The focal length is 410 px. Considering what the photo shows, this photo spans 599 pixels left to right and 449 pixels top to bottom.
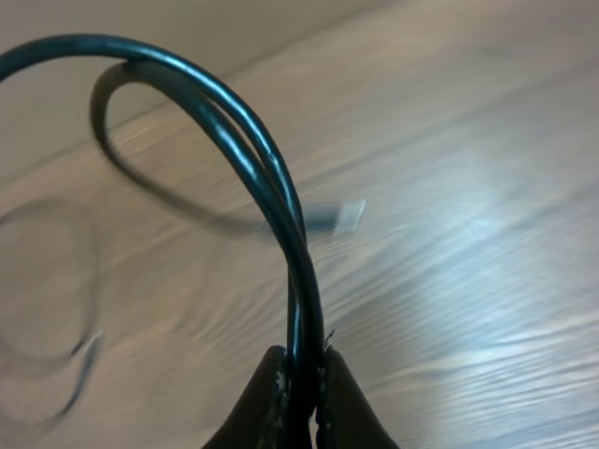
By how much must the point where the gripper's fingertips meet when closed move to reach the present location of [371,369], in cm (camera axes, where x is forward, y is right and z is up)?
(28.5, 6.6, -10.3)

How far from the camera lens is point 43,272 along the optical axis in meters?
0.509

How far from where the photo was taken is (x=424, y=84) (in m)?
0.424

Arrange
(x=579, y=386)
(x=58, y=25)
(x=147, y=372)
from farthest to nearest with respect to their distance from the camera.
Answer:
(x=147, y=372), (x=58, y=25), (x=579, y=386)

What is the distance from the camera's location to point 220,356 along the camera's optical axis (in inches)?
16.66

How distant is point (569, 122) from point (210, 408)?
0.452 metres

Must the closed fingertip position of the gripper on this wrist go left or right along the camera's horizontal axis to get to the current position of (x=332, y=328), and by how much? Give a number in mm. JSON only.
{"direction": "right", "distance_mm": 31}

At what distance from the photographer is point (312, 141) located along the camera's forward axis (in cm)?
44.5

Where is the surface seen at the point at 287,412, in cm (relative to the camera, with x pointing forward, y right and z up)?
(6.5, -0.2, -3.0)

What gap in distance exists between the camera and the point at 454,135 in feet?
1.327

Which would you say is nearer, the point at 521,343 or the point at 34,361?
the point at 521,343

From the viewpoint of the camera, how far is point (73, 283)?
49.3 cm

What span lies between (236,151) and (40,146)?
0.531 metres

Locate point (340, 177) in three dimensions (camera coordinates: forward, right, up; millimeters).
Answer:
(428, 43, 49)

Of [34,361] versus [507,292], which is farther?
[34,361]

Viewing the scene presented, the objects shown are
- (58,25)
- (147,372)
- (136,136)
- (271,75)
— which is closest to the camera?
(58,25)

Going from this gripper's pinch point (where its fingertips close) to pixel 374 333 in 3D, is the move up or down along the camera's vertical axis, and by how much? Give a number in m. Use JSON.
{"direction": "down", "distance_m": 0.071}

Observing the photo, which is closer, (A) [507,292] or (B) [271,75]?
(A) [507,292]

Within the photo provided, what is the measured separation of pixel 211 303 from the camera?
0.438 meters

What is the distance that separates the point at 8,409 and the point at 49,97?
36.5cm

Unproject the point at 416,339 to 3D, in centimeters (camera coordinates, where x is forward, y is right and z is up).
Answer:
(37.5, 10.9, -10.8)

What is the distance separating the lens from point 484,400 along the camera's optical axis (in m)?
0.349

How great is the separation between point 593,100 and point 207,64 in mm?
403

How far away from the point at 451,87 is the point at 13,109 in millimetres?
475

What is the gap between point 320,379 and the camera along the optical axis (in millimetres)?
76

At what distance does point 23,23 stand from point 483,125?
1.441ft

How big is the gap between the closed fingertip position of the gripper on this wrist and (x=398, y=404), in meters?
0.315
